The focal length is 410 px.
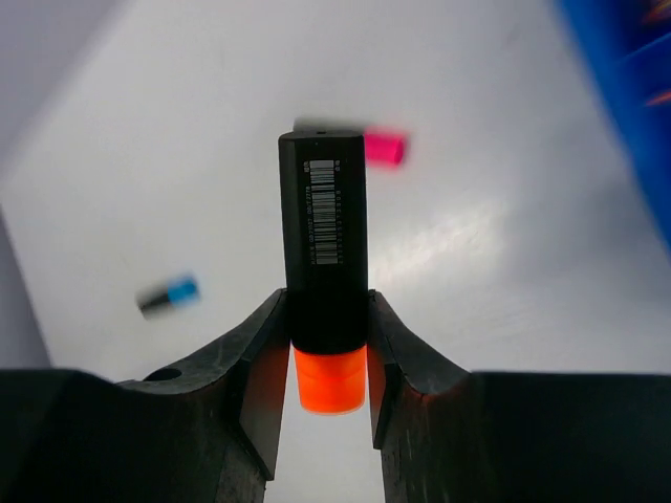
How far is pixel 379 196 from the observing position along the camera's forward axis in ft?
1.135

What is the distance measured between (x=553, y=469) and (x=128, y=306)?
61.2 centimetres

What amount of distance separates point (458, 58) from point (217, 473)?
0.311 metres

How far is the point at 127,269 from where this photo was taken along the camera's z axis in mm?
545

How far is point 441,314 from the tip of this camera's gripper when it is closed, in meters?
0.201

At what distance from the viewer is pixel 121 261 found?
0.550 metres

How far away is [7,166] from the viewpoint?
67.3cm

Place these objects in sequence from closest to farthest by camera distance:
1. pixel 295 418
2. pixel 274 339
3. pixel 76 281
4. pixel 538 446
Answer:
pixel 538 446 < pixel 274 339 < pixel 295 418 < pixel 76 281

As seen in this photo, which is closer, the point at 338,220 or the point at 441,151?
the point at 338,220

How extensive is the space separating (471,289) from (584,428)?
0.295 metres

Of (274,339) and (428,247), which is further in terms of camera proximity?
(428,247)

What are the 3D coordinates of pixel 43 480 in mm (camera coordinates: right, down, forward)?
(-22, 17, 30)

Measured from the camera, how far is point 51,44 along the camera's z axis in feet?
1.617

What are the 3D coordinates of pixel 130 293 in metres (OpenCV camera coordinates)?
(-0.287, 0.061, 0.548)

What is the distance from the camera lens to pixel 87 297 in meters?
0.606

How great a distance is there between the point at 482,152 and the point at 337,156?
0.712ft

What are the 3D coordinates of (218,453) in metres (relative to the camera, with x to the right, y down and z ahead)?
(-0.019, 0.031, 0.062)

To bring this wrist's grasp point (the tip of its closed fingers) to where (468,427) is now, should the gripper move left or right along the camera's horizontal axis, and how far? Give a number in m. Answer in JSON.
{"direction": "right", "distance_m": 0.016}

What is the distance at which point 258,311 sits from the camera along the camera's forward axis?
0.120 meters

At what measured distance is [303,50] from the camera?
0.368m

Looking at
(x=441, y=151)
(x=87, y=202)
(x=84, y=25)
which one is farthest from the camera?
(x=87, y=202)

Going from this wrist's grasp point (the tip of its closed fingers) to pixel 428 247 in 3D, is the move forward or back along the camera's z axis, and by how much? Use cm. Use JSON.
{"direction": "forward", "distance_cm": 18.0}

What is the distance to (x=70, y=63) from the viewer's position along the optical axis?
1.736 feet

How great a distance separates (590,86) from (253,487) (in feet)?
0.962

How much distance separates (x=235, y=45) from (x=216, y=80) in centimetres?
4.1

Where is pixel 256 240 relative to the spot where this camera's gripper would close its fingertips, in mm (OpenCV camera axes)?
(-85, -27, 272)

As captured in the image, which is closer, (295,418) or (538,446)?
(538,446)
